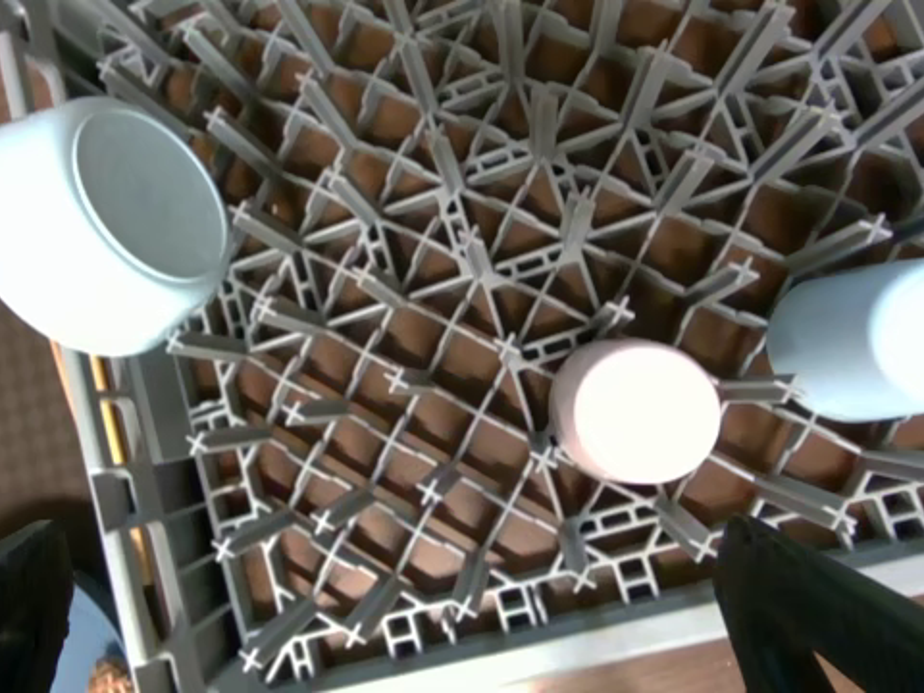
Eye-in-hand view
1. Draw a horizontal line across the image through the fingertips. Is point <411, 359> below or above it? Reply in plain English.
Point <411, 359> appears above the fingertips in the image.
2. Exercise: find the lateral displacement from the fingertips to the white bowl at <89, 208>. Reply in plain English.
From here, 4.8 inches to the left.
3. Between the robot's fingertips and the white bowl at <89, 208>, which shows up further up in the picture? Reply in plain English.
In the picture, the white bowl at <89, 208> appears further up.
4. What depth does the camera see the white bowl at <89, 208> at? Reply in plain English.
It's 9.5 inches away.
